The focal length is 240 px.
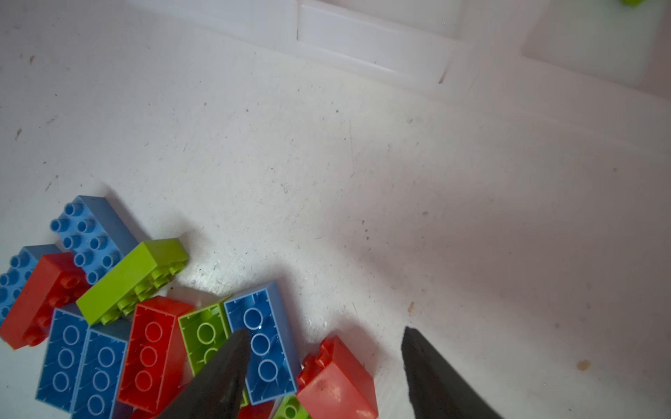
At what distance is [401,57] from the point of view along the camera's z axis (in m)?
0.135

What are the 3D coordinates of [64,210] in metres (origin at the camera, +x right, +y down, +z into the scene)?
(-0.192, 0.001, 0.175)

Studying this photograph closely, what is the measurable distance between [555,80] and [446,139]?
76 millimetres

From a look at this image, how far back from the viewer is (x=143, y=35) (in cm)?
19.9

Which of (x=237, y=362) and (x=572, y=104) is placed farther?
(x=572, y=104)

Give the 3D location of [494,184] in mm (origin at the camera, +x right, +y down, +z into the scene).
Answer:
(118, -15, 161)

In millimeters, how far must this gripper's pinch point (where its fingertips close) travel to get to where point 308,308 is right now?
81

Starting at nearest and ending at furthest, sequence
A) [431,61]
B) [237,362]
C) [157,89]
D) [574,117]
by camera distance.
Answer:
[237,362]
[431,61]
[574,117]
[157,89]

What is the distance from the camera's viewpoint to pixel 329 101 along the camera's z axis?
0.177 meters

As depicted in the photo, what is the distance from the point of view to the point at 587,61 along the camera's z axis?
0.504 ft

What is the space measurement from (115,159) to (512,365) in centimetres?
33.1

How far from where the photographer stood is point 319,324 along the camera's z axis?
172 millimetres

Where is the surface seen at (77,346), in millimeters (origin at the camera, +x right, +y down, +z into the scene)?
(-182, 96, 174)

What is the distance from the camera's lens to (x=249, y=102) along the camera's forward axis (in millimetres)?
185

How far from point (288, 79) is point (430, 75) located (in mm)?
103

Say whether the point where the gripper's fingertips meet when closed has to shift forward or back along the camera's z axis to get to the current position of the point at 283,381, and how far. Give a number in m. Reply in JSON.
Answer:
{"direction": "forward", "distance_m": 0.062}

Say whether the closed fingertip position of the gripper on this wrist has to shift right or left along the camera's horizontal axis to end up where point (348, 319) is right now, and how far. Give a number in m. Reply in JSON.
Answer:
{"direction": "right", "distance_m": 0.020}

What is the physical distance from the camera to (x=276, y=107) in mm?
182

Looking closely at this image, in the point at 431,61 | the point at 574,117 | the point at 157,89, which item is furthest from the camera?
the point at 157,89

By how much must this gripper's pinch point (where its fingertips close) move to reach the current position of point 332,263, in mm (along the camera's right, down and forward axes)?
(8, -13, 78)

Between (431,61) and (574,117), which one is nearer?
(431,61)

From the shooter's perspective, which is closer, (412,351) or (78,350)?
(412,351)

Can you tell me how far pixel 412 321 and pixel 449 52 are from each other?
157 mm

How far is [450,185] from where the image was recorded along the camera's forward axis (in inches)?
6.47

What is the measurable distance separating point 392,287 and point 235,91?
0.184 m

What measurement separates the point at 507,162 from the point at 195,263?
0.238 meters

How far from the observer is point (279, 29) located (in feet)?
0.476
